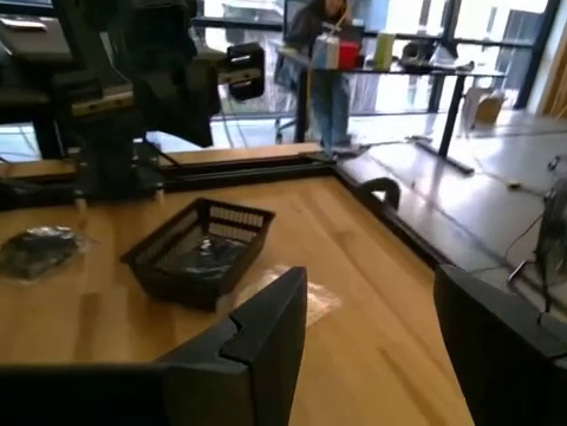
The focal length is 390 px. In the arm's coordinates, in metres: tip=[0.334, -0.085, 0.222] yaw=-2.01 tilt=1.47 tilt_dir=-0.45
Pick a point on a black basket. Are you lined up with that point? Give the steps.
Black basket: at (210, 218)
Spot straight below the gripper: below the image
Offset right in the image: about -0.171 m
Offset up in the image: about 0.369 m
Image right, in the arm's axes = (cos(yaw), sin(yaw)) = (cos(-2.01), sin(-2.01)) = (-0.425, -0.905)
Image up, in the arm's axes = (-sin(yaw), cos(yaw)) = (0.905, -0.425)
Move = offset right * image right + offset up * image up = -0.171 * (-0.425, -0.905) + 0.369 * (0.905, -0.425) = (0.407, -0.002) m
New position = tip + move = (0.334, -0.085) + (0.407, -0.002) = (0.741, -0.087) m
Distance to move = sqrt(0.407^2 + (-0.002)^2) = 0.407 m
Lined up (within 0.02 m)? 0.407 >= 0.02, so no
